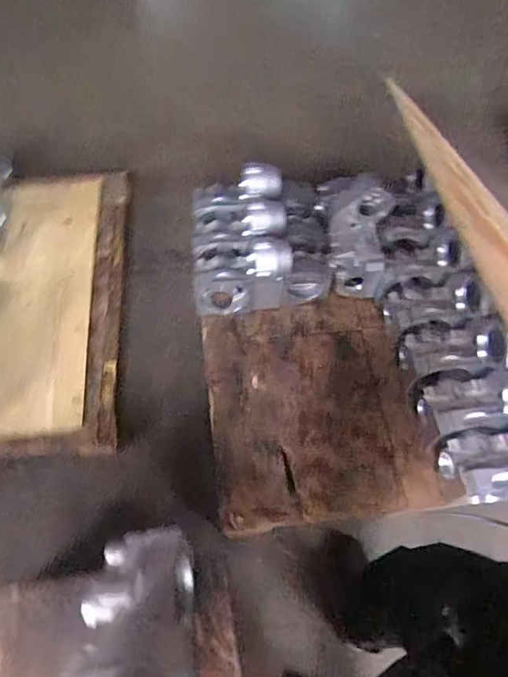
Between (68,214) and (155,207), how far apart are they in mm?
334

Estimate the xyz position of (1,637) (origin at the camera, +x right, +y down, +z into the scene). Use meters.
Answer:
(-0.409, 0.485, 0.738)

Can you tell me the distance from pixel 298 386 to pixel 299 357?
9.5 centimetres

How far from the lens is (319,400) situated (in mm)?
1345

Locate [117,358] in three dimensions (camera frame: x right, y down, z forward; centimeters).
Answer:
(-42.6, 6.1, 141.0)

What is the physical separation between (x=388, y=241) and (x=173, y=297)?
0.757 metres

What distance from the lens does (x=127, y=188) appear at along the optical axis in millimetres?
1575

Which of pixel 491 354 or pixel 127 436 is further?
pixel 127 436

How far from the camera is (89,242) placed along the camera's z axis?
1519 millimetres

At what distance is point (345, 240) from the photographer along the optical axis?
1.322 meters

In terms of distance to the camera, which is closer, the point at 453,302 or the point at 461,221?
the point at 461,221

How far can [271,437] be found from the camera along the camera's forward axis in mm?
1294

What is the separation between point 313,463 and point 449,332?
0.517m

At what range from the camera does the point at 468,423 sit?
113.0cm

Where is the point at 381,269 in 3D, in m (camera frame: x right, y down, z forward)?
(0.371, -0.200, 1.309)

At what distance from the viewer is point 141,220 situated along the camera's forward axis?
1.579 meters

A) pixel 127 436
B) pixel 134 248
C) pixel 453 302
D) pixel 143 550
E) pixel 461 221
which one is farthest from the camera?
pixel 134 248

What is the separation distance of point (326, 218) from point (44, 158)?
111.0 cm

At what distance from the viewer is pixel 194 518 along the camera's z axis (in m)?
1.279

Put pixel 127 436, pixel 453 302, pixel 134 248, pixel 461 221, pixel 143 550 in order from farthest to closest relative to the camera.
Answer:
pixel 134 248
pixel 127 436
pixel 453 302
pixel 461 221
pixel 143 550

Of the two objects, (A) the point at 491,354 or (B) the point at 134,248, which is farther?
(B) the point at 134,248

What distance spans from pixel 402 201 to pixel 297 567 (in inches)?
41.03

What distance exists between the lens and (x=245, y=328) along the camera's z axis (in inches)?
56.27
